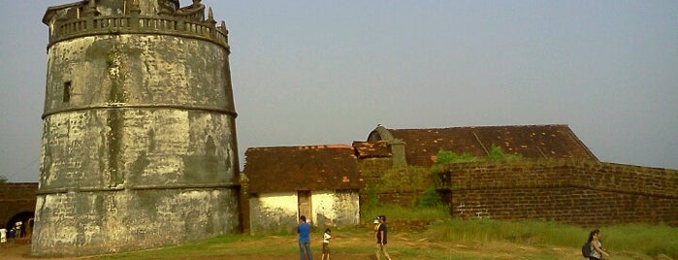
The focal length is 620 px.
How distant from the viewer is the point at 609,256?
12375mm

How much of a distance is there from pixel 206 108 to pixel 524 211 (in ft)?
28.6

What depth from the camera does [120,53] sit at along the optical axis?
1552 centimetres

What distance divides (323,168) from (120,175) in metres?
5.30

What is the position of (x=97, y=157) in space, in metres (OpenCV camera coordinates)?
(-5.93, 0.68, 15.28)

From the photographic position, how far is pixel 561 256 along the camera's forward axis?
40.8 ft

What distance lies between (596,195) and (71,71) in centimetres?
1388

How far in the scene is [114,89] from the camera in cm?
1542

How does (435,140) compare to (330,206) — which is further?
(435,140)

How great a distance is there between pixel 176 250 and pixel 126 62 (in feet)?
15.9

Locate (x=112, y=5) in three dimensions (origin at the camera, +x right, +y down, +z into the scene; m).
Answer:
(-5.92, -3.25, 16.22)

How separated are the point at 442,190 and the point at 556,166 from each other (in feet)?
9.97

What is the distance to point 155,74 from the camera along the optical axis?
15.7 m

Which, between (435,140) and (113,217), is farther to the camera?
(435,140)

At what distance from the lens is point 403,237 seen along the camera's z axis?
50.7 feet

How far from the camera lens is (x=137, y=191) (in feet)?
50.0

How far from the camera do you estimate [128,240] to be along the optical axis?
14984 millimetres

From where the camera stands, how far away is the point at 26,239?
70.5ft

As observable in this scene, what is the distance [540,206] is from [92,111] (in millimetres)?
11626

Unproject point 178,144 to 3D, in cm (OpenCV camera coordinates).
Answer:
(-405, 36, 1574)
